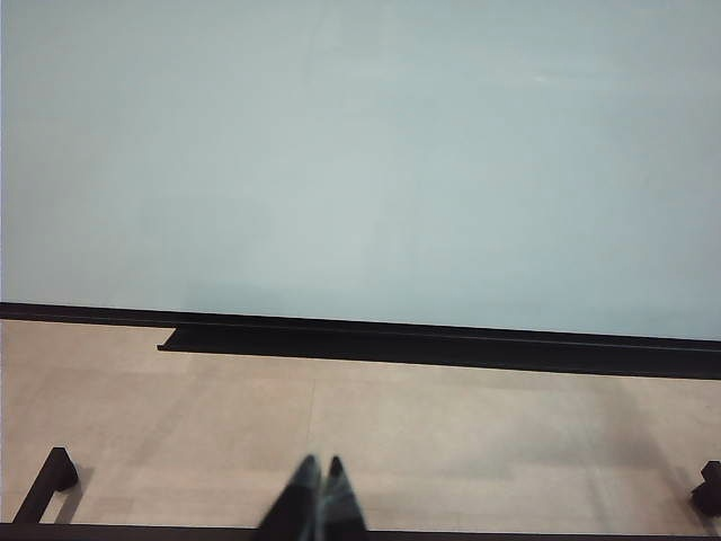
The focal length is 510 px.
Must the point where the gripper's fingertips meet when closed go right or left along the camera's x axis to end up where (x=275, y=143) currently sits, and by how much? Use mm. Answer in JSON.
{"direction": "left", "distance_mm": 105}

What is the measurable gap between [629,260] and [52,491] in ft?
2.478

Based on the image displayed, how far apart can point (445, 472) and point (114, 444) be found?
1.274ft

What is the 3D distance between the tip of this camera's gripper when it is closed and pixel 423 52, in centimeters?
54.3

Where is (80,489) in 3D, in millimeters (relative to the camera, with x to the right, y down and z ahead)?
(-315, 237, 559)

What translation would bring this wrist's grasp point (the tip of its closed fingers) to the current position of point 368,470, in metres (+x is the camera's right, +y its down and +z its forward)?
(0.008, 0.189, 0.491)

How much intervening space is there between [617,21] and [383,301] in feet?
1.454

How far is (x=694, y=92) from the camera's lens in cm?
58.0

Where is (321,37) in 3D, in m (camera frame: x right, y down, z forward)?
(-0.052, -0.251, 0.550)

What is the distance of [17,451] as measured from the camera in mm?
592

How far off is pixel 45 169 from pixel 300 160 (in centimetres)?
31.7

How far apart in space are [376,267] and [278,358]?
188mm

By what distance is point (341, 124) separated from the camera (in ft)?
1.978

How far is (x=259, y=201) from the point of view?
2.165 feet

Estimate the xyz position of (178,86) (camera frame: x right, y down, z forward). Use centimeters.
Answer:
(-21.6, -20.9, 57.9)

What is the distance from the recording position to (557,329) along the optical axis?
777 millimetres

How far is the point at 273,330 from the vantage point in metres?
0.758

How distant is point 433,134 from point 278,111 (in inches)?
7.20

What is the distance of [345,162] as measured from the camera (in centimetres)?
63.0

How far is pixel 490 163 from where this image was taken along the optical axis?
629 mm

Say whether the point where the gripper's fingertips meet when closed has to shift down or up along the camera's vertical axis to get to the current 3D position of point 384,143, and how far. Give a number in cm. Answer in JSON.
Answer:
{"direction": "up", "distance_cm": 19.2}

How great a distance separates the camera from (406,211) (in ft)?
2.186
